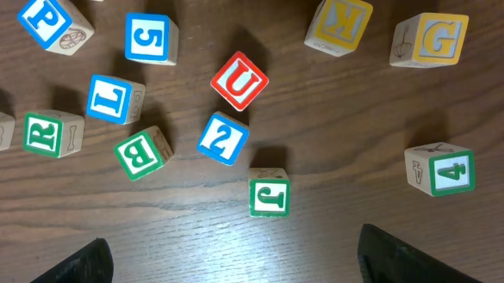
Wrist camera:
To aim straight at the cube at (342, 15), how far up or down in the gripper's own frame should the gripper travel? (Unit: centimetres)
The cube at (342, 15) is 7.8 centimetres up.
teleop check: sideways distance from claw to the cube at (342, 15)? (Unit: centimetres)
That's 7.5 centimetres right.
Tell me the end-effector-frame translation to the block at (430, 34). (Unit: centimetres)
It's 13.2 centimetres right, 6.7 centimetres up and 12.4 centimetres forward.
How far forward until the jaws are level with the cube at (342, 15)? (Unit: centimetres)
The cube at (342, 15) is 13.0 centimetres ahead.
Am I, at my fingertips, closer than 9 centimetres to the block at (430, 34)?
No
